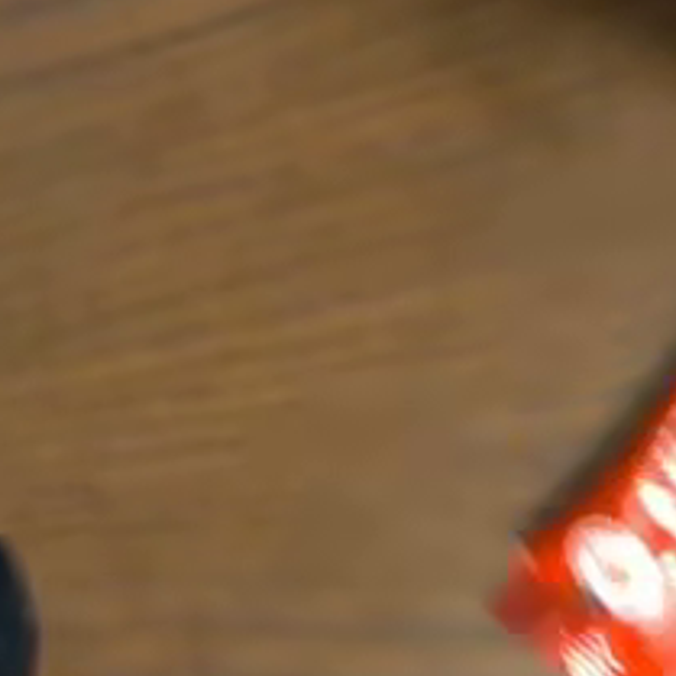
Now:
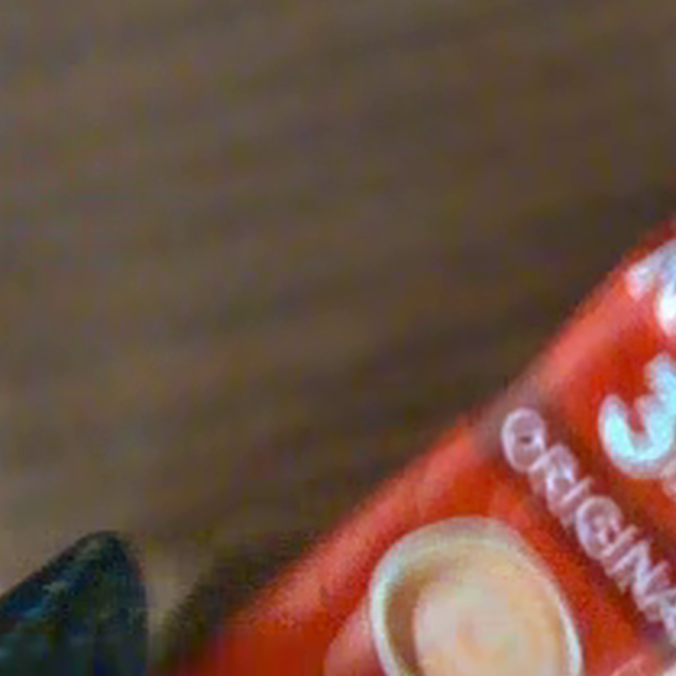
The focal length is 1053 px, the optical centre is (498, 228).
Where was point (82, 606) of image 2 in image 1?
on the gripper
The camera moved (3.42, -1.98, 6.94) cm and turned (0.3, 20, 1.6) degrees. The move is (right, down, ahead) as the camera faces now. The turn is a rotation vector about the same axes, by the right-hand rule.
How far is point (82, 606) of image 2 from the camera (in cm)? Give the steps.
Same point in image 1: it moves with the camera, so can't triangulate
Depth by eye ≈ 8.6 cm
